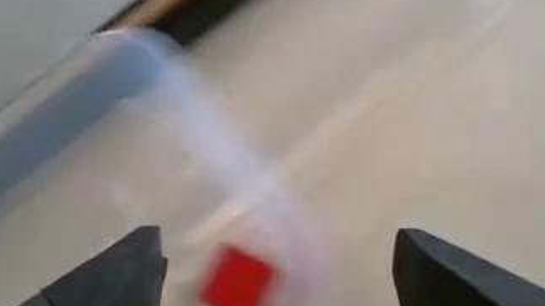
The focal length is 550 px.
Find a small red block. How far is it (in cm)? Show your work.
Location: (238, 283)
Endpoints: (210, 271), (269, 300)
Span in pixels = √((269 - 210)² + (300 - 271)²) = 66 px
Physical span ≈ 3.3 cm
Depth = focal length · physical span / span in pixels = 550 · 3.3 / 66 = 27.5 cm
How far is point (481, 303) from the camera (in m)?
0.07
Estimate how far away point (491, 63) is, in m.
0.29
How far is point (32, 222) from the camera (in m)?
0.29
